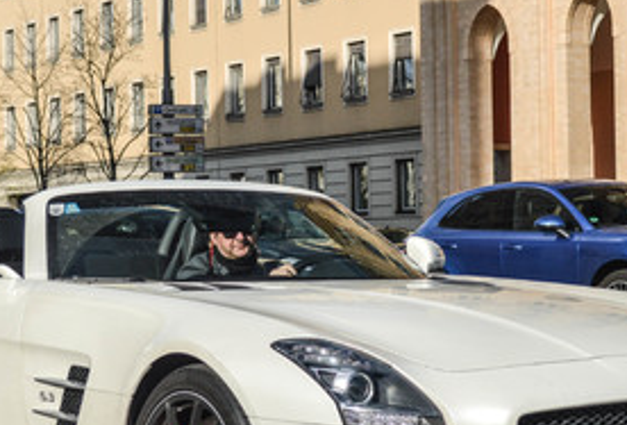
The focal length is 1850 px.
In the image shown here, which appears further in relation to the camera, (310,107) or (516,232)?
(310,107)

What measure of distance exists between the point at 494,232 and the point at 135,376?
13.0 metres

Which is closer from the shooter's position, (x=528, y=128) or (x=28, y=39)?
(x=528, y=128)

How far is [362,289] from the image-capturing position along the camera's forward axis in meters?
6.06

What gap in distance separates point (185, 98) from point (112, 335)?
5856cm

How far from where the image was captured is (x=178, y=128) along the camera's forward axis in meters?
35.1

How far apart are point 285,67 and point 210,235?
52.0m

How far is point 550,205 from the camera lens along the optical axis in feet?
58.7

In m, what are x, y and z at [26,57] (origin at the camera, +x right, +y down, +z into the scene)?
(-11.44, -6.15, 74.42)

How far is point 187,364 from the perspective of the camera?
5380mm

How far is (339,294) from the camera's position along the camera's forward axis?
5.87 m

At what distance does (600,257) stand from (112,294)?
452 inches

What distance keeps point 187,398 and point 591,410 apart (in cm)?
117

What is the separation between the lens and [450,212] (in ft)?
62.4

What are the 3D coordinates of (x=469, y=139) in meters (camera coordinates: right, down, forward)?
(4.14, -1.94, 49.19)

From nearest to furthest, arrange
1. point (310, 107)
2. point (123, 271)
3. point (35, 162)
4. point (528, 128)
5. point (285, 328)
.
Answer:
point (285, 328) → point (123, 271) → point (528, 128) → point (310, 107) → point (35, 162)

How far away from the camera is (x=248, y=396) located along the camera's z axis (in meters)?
5.05

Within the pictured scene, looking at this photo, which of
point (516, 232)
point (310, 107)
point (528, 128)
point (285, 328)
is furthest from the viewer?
point (310, 107)

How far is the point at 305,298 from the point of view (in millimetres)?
5746

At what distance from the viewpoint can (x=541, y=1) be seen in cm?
4631

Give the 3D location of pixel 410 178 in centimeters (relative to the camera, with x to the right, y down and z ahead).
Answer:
(274, -97, 5247)

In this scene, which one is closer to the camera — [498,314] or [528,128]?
[498,314]

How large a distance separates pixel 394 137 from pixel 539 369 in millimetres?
47855
